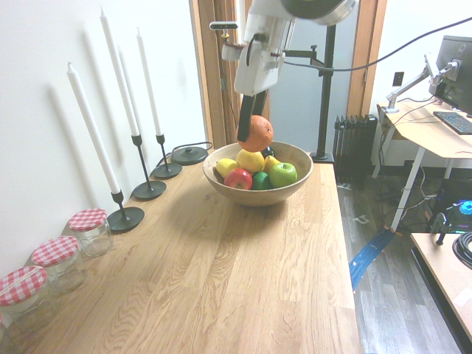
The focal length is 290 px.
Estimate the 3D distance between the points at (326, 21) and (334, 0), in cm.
8.1
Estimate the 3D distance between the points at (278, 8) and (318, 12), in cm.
11.3
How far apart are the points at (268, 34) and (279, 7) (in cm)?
4.4
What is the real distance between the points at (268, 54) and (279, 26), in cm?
4.7
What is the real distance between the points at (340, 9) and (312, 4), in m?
0.064
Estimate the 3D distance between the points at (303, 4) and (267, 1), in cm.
11.7
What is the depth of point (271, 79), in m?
0.584
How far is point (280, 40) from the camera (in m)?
0.503
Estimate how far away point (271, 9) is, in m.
0.480
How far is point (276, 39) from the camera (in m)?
0.500
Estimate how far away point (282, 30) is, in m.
0.496
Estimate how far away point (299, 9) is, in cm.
39.8
